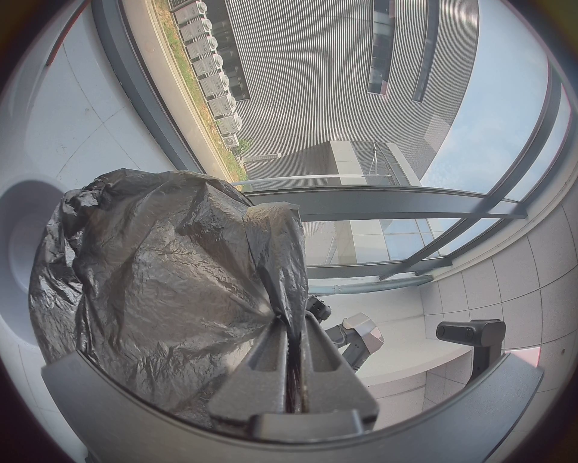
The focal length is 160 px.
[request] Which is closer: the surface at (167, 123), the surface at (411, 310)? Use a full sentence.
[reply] The surface at (167, 123) and the surface at (411, 310) differ in depth, and the closer of them is the surface at (167, 123).
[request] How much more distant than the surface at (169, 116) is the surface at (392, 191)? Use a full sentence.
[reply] The additional distance from the camera to the surface at (392, 191), beyond the surface at (169, 116), is 0.344 m.
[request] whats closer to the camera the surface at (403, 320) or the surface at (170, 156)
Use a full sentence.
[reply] The nearer to the camera, of the surface at (403, 320) and the surface at (170, 156), is the surface at (170, 156).
